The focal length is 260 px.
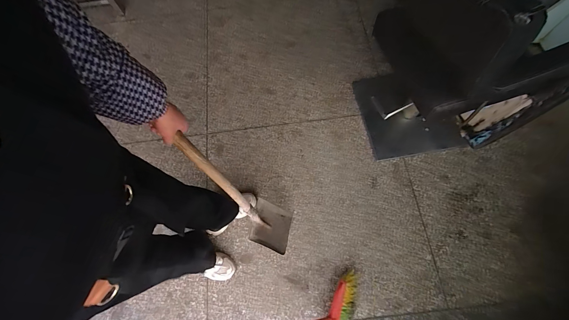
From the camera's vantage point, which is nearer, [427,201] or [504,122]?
[504,122]

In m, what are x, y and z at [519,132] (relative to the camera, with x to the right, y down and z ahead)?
(1.171, -0.135, 1.316)

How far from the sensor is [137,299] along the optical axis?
1080 mm

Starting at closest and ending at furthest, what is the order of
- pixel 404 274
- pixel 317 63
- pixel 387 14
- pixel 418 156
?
pixel 387 14 < pixel 404 274 < pixel 418 156 < pixel 317 63

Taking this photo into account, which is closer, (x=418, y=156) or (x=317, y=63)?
(x=418, y=156)

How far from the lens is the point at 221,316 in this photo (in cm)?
103.6

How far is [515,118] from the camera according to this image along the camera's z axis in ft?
3.29

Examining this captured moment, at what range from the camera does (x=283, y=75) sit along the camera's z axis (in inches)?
56.64

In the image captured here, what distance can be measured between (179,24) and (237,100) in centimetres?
70.0

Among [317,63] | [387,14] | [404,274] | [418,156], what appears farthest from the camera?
[317,63]

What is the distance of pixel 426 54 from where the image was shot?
0.88 m

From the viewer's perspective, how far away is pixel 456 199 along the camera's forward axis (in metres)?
1.18

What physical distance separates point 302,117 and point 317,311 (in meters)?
0.88

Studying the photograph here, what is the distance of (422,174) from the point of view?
4.018 ft

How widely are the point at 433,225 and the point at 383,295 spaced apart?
36.6 cm

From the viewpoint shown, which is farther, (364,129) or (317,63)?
(317,63)

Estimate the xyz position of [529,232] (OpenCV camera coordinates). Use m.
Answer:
(1.058, 0.313, 1.141)

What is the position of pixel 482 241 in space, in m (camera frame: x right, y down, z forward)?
(0.835, 0.342, 1.114)

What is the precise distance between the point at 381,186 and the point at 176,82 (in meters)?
1.22

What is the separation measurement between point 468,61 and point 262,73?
961mm

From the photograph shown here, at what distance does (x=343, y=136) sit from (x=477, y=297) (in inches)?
33.23

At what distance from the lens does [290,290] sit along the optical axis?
41.77 inches

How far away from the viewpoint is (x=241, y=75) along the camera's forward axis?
146.7cm
